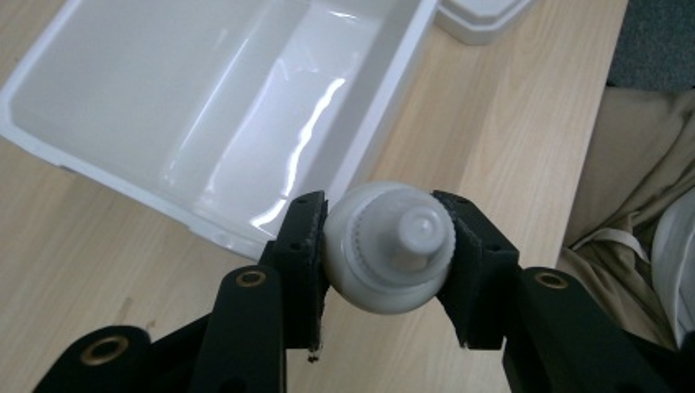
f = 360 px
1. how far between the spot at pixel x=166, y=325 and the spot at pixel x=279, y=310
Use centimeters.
25.2 cm.
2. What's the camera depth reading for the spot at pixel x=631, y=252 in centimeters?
34.7 cm.
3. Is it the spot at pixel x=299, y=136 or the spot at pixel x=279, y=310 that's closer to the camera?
The spot at pixel x=279, y=310.
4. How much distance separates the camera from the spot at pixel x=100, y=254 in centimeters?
28.4 cm.
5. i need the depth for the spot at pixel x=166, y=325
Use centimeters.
26.6 cm.
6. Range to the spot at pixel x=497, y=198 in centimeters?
27.6 cm.
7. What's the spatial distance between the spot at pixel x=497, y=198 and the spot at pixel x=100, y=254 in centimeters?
31.9 cm.
